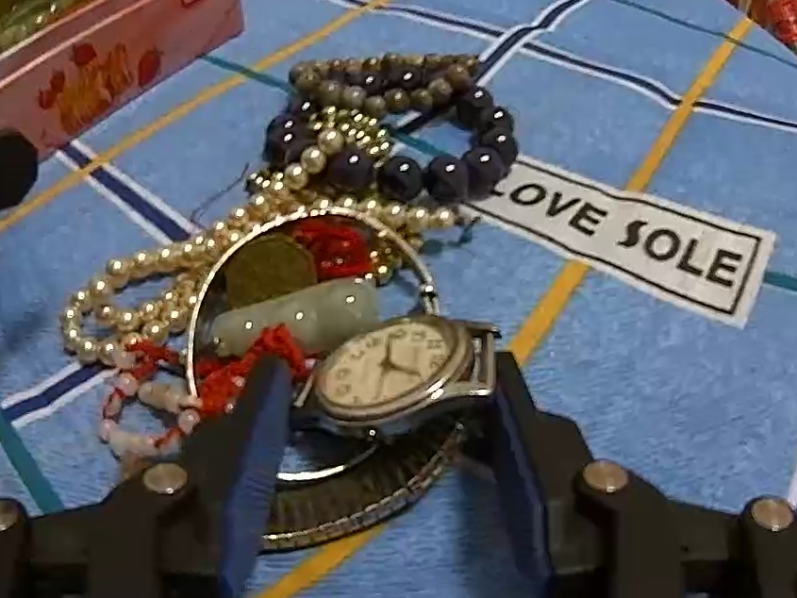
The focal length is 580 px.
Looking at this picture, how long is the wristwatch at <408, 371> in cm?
I'd guess 4.2 cm.
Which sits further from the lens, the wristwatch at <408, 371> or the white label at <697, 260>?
My answer is the white label.
